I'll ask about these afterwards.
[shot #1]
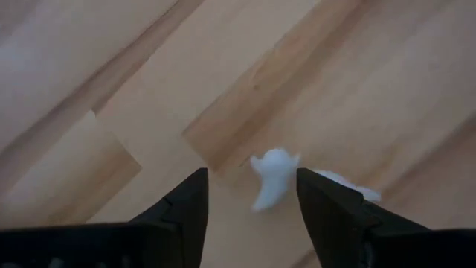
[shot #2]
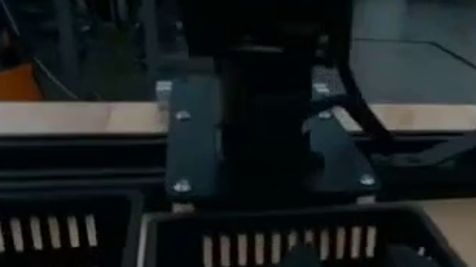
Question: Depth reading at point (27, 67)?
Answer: 202.6 cm

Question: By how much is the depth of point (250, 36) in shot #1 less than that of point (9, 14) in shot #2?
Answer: 215.5 cm

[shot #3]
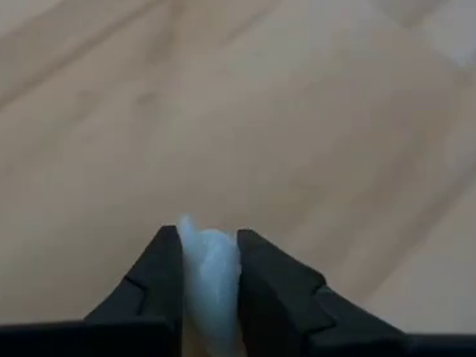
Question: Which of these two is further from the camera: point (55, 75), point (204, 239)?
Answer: Point (55, 75)

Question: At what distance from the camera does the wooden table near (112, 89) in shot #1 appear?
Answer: 13.9 cm

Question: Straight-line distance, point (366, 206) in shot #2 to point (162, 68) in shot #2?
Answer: 231.6 cm

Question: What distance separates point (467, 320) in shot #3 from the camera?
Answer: 11.3 cm

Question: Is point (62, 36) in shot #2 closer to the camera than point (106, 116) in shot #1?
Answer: No

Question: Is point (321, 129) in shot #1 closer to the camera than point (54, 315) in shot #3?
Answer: No

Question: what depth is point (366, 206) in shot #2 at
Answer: 20.2 cm

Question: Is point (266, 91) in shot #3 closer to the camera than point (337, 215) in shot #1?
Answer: No

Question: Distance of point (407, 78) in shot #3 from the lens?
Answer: 14.0 cm

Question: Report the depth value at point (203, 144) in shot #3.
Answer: 12.2 cm

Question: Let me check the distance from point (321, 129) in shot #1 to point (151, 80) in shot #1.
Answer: 10.0 cm

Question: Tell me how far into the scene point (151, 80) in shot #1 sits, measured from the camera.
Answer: 13.8 cm

